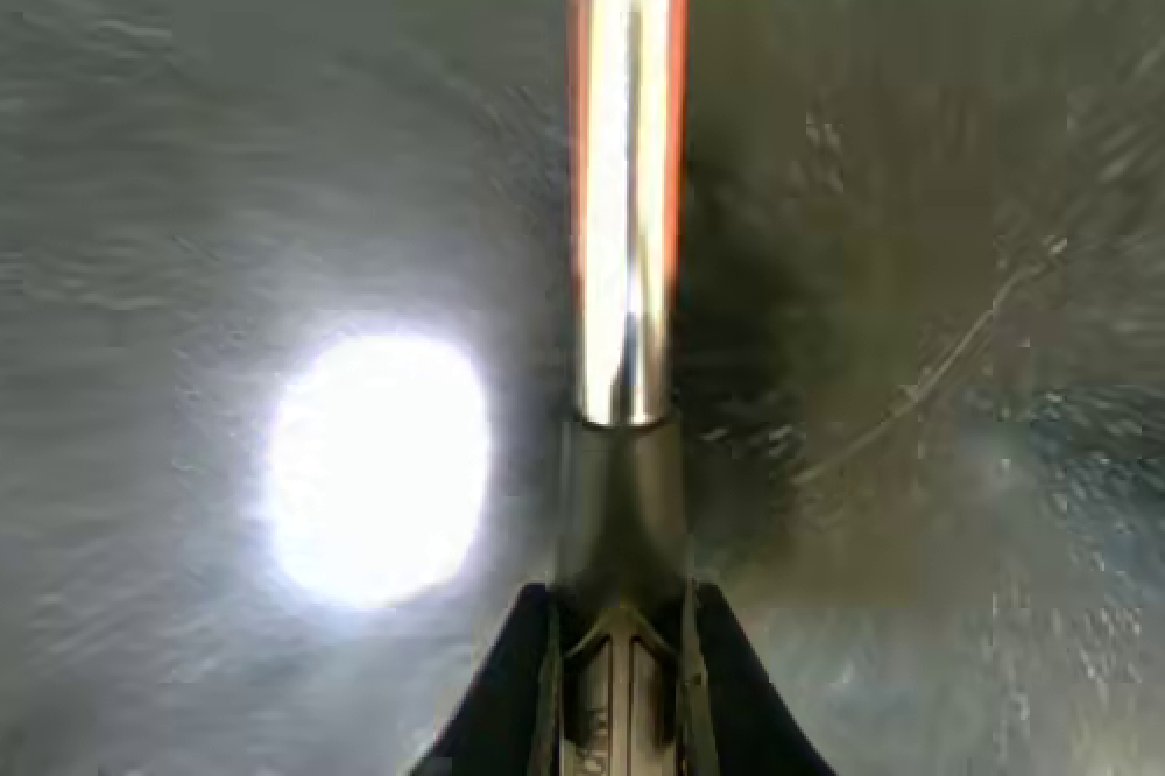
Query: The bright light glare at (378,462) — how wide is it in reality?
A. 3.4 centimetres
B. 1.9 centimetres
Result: A
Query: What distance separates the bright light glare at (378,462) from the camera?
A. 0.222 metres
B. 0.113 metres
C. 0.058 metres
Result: B
